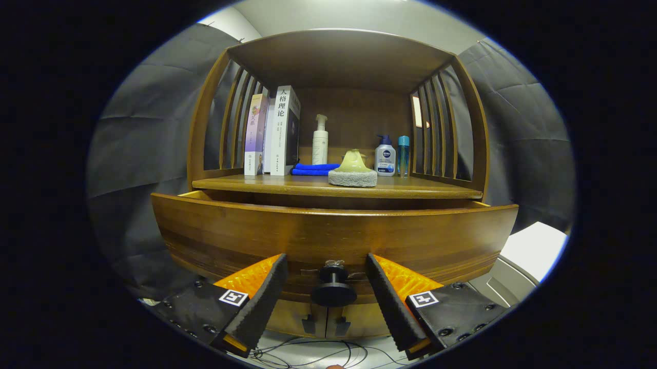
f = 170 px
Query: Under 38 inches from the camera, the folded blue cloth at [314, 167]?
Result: Yes.
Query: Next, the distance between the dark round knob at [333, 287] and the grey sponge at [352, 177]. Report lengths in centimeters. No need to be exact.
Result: approx 17 centimeters
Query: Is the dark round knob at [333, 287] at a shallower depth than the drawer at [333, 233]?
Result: Yes.
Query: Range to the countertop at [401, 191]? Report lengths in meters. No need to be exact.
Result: About 0.23 meters from the camera.
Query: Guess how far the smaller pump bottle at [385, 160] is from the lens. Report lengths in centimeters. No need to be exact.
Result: It's about 47 centimeters away.
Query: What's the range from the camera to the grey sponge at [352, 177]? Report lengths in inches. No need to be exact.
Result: Depth: 9 inches.
